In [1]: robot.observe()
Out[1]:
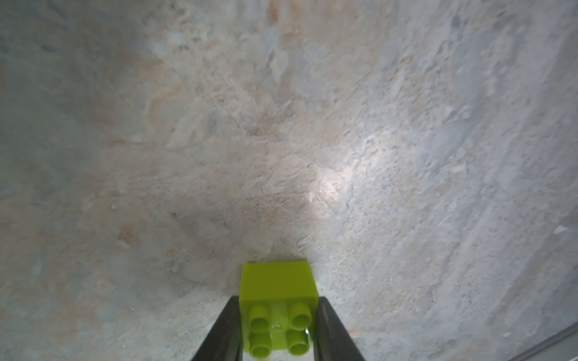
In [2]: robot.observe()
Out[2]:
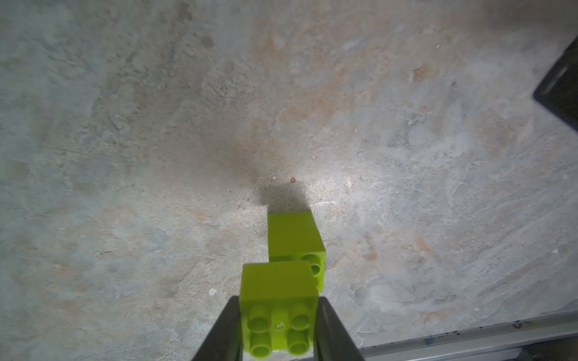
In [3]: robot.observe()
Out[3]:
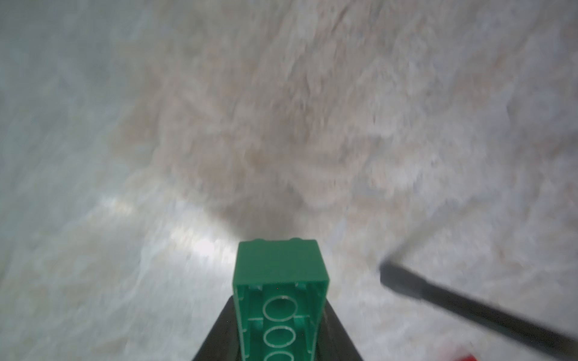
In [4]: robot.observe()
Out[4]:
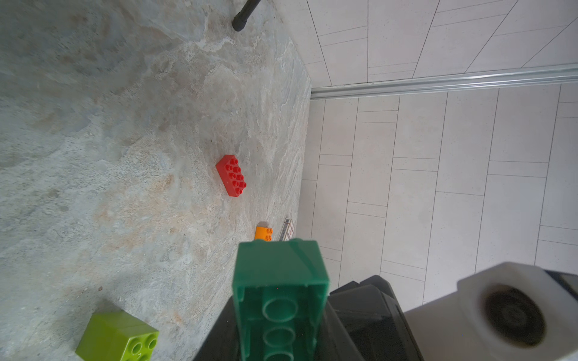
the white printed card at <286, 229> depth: 61.4 cm.
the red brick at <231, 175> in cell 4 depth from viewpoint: 32.8 cm.
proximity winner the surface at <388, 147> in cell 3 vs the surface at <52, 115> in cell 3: The surface at <52, 115> in cell 3.
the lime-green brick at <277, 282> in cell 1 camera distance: 8.4 cm.
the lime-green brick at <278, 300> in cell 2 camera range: 7.6 cm.
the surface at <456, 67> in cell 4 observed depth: 55.0 cm.
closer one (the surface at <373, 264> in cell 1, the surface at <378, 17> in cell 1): The surface at <378, 17> in cell 1.
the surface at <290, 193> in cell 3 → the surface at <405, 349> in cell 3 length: 22.0 cm.
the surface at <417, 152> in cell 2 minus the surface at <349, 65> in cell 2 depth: 2.5 cm.
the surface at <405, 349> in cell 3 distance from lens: 20.5 cm.
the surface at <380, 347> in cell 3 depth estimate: 19.0 cm.
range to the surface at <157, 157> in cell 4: 22.7 cm.
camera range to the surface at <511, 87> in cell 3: 10.4 cm.
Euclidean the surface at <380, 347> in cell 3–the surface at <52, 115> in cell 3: 26.5 cm.
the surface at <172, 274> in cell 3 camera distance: 10.4 cm.
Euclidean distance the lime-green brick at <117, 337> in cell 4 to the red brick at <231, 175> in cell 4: 21.7 cm.
